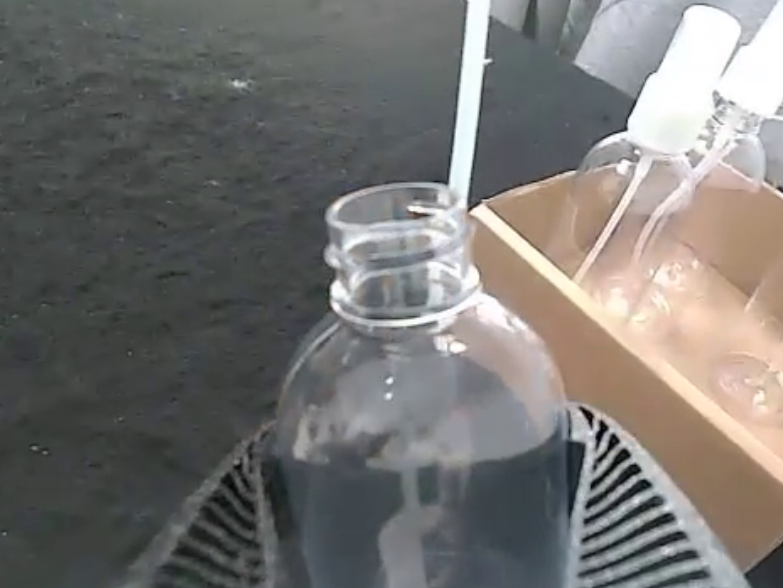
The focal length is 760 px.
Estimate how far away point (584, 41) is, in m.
0.692
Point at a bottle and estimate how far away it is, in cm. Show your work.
Position in the image: (419, 421)
Endpoints: (274, 452), (566, 452)
Apparent size = 566 − 274 = 292 px
Actual size ≈ 4.2 cm
Distance = focal length × actual size ÷ apparent size = 760 × 4.2 ÷ 292 = 10.9 cm
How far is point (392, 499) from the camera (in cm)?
10.4
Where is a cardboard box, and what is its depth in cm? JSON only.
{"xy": [753, 477], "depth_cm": 22.9}
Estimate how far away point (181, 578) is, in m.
0.092
